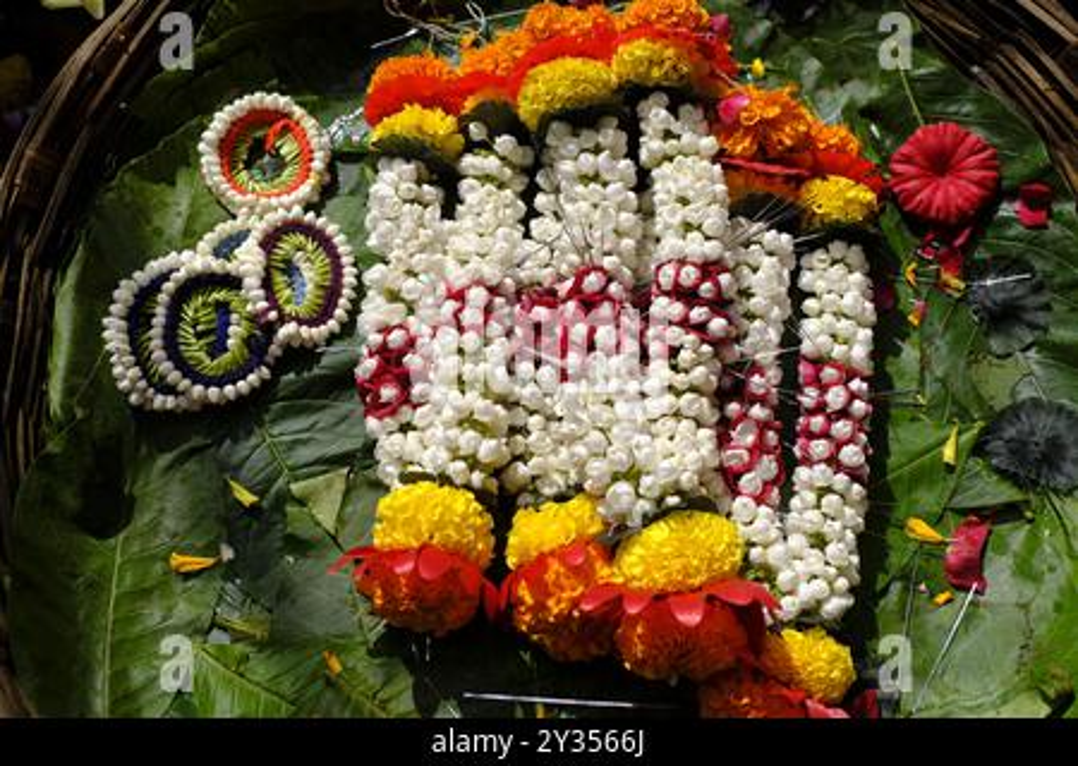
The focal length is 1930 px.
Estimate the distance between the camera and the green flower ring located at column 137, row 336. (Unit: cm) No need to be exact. 86 centimeters
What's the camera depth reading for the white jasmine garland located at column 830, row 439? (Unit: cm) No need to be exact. 82 centimeters
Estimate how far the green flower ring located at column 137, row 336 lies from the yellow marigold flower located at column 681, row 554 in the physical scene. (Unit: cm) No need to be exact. 27 centimeters
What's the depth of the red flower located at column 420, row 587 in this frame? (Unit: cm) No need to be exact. 77 centimeters
